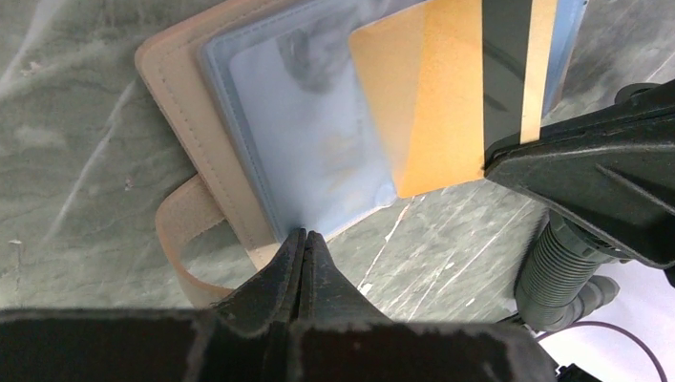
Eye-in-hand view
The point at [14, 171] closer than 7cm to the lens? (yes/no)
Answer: no
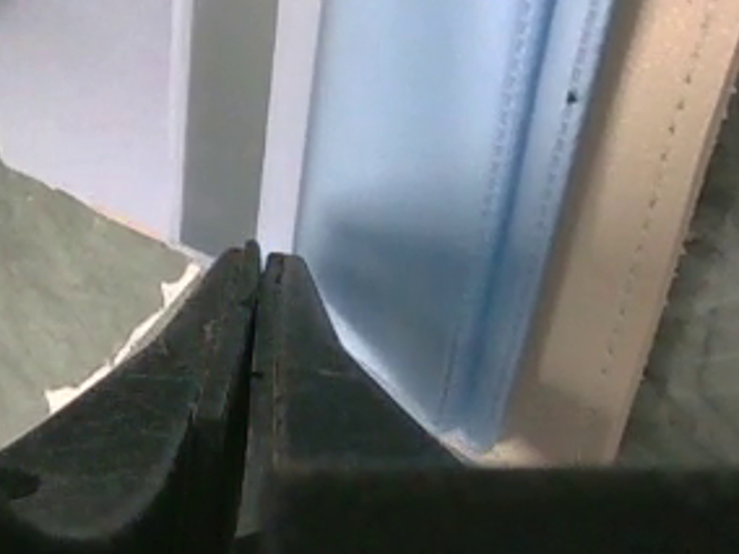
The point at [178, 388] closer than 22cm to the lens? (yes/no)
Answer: yes
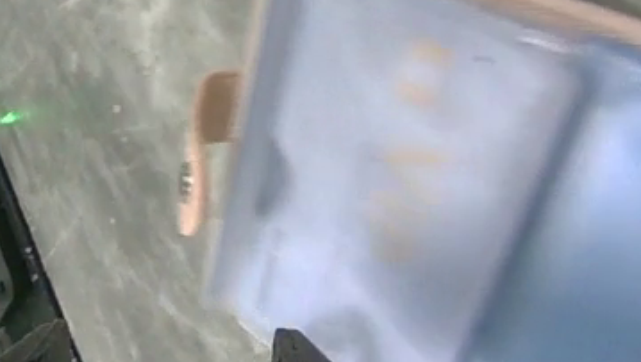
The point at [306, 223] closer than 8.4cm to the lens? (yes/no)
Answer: no
